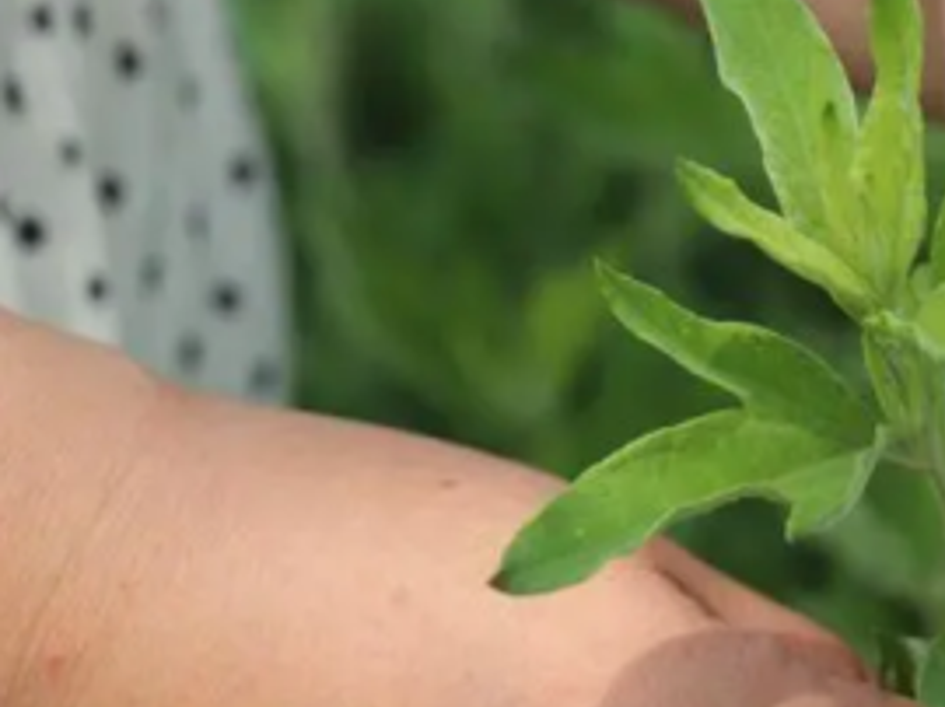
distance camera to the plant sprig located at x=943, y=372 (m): 0.470
